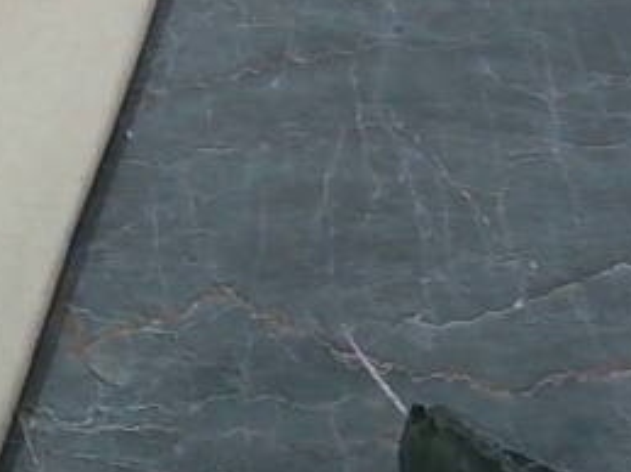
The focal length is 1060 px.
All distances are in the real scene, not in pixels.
[request] What's the length of the vector from the point at (410, 96) to the point at (110, 40)?
[reply] Roughly 8 centimeters.
[request] Work out whether the point at (15, 40) or the point at (473, 407) is the more distant one.
[reply] The point at (15, 40).
[request] How far from the point at (15, 40) is the point at (498, 276)?
[reply] Roughly 14 centimeters.
[request] Any idea how far the point at (473, 407) is from the point at (49, 49)?
[reply] Roughly 14 centimeters.
[request] Range to the point at (249, 96)?
[reply] Roughly 27 centimeters.
